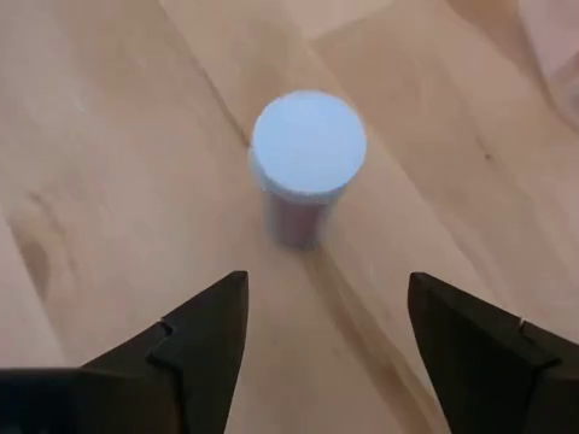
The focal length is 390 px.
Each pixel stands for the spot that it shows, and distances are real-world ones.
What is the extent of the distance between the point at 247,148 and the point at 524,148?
0.378 feet

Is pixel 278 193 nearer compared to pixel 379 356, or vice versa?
pixel 278 193

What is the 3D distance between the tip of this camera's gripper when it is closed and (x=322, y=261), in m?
0.04

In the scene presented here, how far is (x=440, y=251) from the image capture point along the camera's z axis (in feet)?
0.49

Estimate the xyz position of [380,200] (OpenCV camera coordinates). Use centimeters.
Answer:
(3.6, -0.6, 15.4)

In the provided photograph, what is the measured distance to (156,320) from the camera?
139mm

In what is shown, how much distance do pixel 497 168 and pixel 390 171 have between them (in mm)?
45

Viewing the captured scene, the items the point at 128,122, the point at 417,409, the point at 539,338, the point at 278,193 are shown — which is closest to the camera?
the point at 539,338

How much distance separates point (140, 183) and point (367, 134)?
0.09 metres

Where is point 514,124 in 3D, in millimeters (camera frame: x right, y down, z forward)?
(96, -39, 165)

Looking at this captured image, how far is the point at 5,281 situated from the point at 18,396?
0.433 feet

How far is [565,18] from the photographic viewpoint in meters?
0.18

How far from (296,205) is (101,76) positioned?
12.1 centimetres

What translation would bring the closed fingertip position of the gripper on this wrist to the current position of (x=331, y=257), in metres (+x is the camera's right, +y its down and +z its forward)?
(0.003, -0.004, 0.038)

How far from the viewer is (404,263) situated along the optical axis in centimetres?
14.7

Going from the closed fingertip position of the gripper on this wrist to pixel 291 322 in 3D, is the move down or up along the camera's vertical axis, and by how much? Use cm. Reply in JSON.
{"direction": "down", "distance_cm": 1.8}

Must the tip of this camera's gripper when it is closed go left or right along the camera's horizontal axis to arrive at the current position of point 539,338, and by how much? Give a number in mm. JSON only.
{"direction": "right", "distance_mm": 31}

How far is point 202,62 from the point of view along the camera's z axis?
170 mm

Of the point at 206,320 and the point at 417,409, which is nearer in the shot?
the point at 206,320

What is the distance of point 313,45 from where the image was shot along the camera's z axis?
0.17m

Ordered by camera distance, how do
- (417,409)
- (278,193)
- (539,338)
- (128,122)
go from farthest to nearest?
(128,122), (417,409), (278,193), (539,338)

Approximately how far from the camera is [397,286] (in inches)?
5.68

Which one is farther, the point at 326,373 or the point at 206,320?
the point at 326,373

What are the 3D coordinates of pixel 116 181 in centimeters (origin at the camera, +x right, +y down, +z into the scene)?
(-6.7, -1.4, 15.3)

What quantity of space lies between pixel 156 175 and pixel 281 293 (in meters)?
0.07

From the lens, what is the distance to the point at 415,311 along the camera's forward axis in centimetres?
10.1

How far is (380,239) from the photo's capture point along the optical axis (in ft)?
0.49
